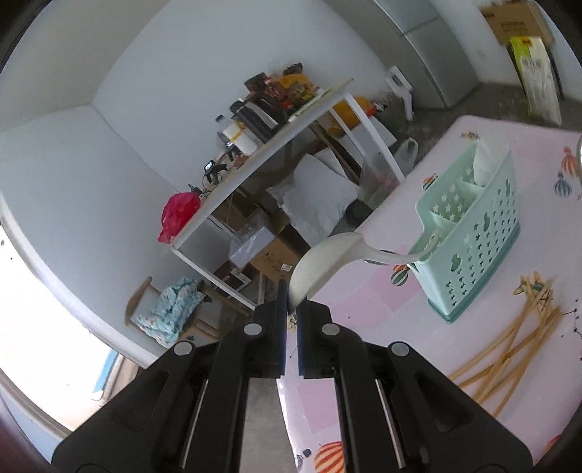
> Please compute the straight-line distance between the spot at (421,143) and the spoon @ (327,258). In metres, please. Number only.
1.70
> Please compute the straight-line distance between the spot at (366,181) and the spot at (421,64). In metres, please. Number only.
1.15
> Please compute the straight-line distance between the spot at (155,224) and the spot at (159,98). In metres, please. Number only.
1.30
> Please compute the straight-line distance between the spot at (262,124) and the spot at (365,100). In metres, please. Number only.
1.33
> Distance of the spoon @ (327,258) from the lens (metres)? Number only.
0.10
